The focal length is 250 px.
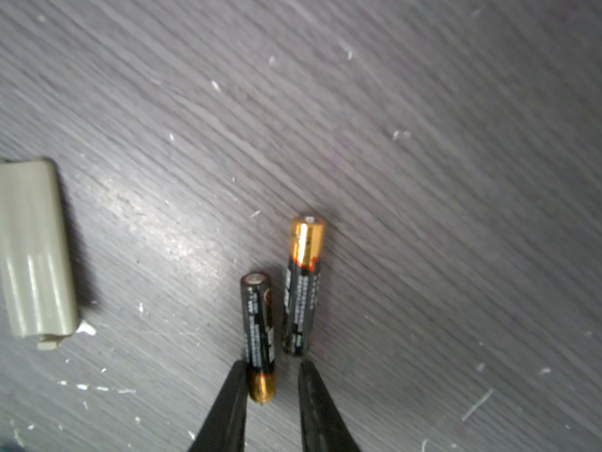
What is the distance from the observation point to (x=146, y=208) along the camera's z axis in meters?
0.08

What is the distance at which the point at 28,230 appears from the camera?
0.08 m

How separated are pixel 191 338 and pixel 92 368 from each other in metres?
0.05

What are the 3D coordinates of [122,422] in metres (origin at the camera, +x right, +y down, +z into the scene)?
(-0.078, 0.080, 0.101)

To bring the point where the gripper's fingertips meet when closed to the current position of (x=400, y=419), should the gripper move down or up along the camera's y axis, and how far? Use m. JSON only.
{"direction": "down", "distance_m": 0.019}

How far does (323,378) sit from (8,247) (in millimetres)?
120

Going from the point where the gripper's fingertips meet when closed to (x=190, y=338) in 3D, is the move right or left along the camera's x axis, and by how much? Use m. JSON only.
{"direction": "left", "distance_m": 0.030}

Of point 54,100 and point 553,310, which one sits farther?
point 553,310

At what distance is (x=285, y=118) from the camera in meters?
0.07

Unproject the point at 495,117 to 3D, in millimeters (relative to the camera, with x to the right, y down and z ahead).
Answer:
(53, -28, 76)

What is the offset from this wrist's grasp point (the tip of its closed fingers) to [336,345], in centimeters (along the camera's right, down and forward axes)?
(2.4, -1.1, 0.0)

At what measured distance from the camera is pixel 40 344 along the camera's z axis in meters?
0.08

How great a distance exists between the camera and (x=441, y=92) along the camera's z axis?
74mm

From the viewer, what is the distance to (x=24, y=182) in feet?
0.24

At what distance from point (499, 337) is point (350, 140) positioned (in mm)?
82

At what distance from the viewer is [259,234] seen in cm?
8.2

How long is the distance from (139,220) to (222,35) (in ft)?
0.19

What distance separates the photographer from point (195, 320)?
0.09 metres

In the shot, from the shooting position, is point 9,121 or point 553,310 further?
point 553,310

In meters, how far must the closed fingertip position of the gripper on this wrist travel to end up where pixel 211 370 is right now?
0.02

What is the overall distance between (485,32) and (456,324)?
0.08 meters

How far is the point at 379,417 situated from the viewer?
0.334 ft

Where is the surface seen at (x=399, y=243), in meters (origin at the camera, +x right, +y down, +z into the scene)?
(0.031, 0.005, 0.085)
